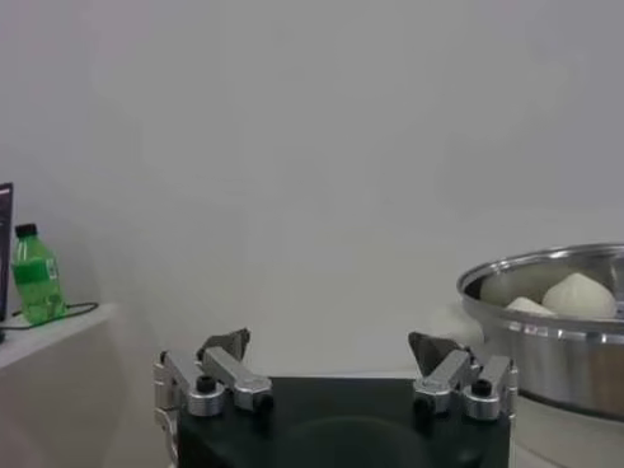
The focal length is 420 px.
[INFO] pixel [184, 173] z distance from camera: 82.3 cm
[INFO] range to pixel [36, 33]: 85.0 cm
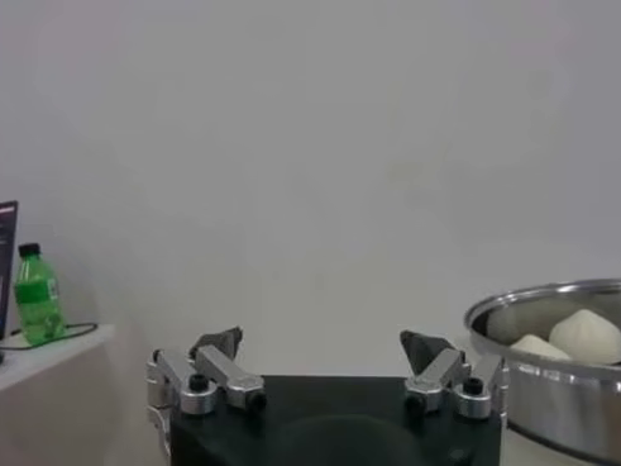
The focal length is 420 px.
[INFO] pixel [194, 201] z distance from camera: 81.9 cm
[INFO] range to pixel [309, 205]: 76.9 cm
